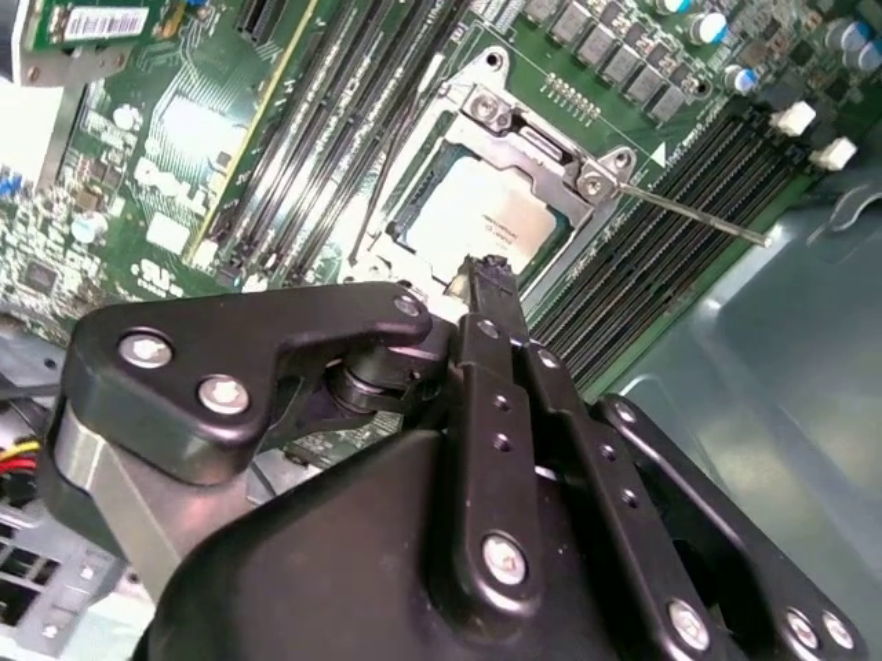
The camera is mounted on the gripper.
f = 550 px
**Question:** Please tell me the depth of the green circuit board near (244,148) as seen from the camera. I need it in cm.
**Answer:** 15.7 centimeters

